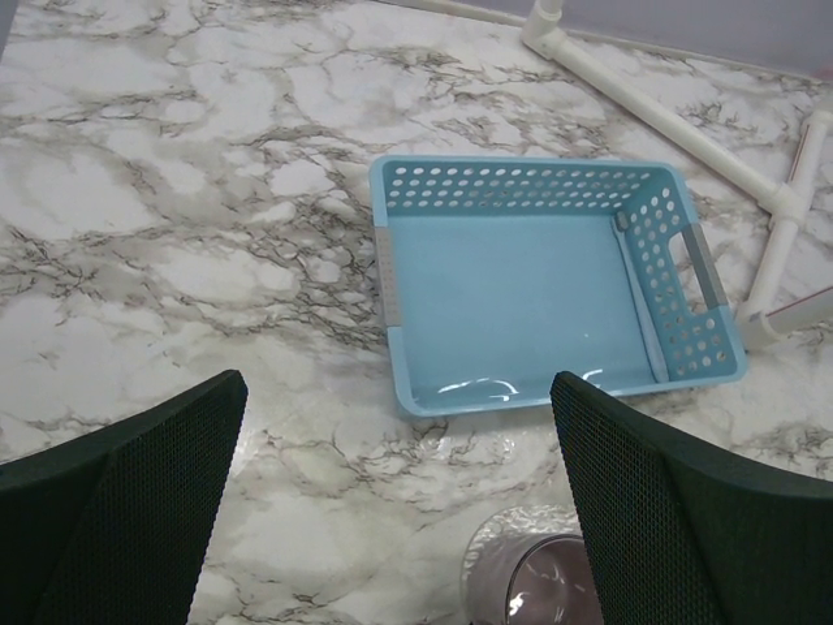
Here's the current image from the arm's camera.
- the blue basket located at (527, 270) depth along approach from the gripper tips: 275 mm
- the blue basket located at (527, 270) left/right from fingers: 111 mm right
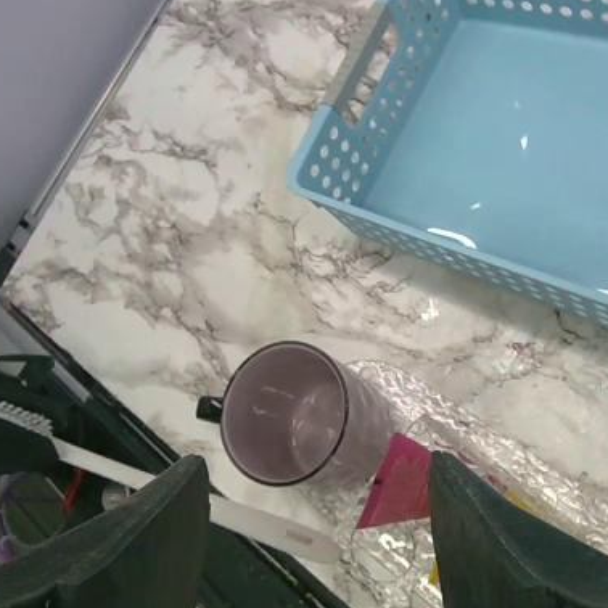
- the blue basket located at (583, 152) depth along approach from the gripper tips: 316 mm
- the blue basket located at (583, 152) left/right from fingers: 172 mm right
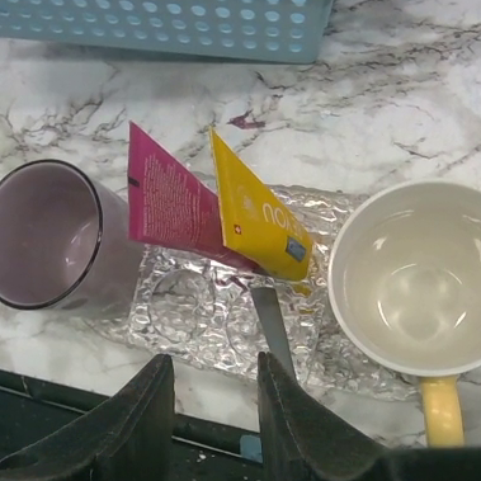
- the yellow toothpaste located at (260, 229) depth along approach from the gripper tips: 71 mm
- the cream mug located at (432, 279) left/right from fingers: 120 mm right
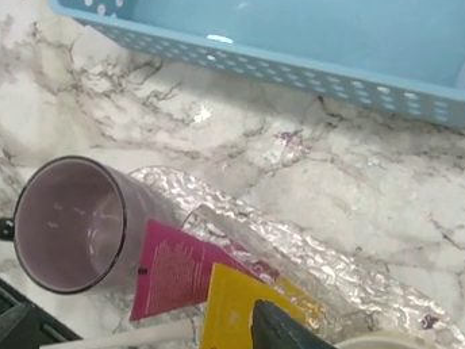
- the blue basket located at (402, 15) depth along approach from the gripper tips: 251 mm
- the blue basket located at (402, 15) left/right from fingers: 161 mm right
